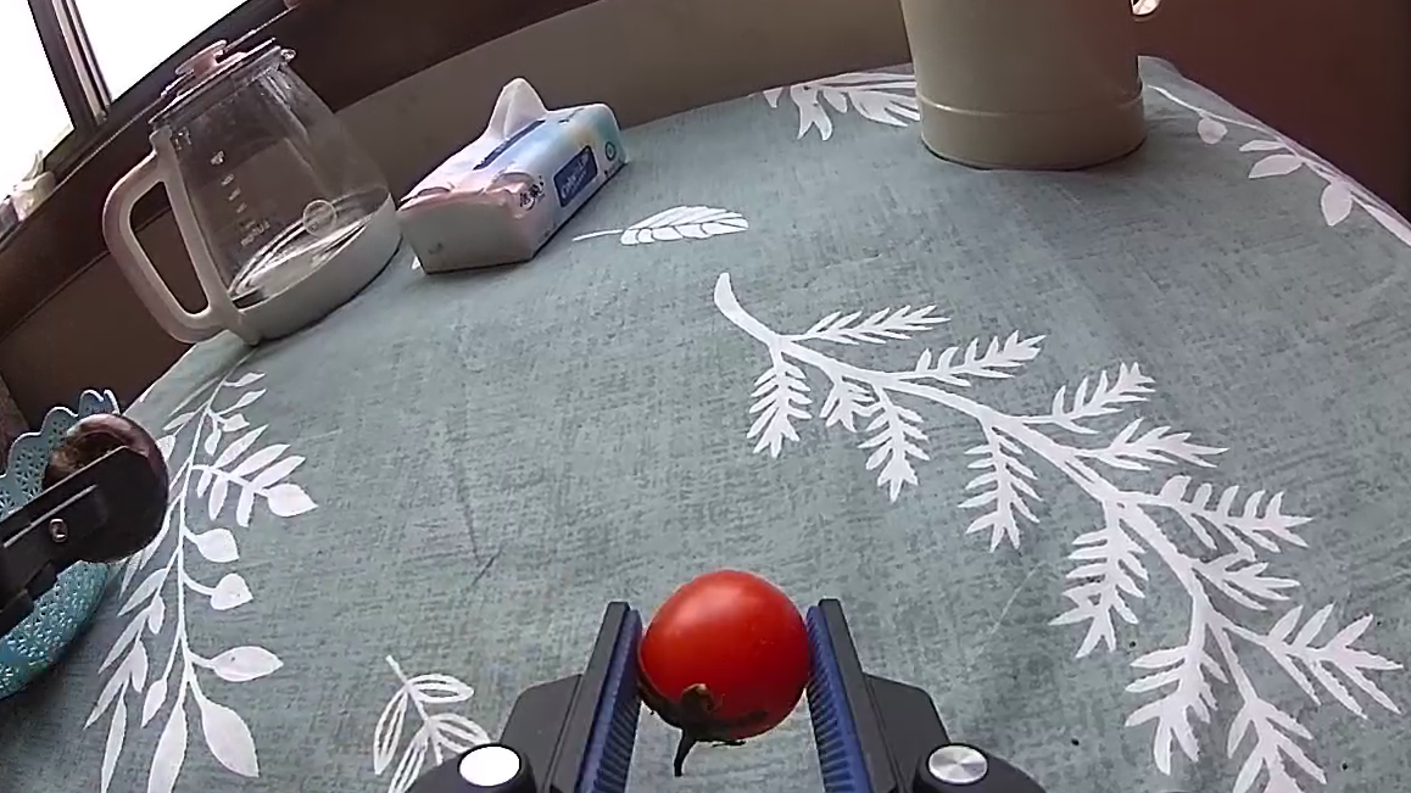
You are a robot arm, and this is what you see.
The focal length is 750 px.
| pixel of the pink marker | no pink marker visible |
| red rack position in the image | can't see any red rack |
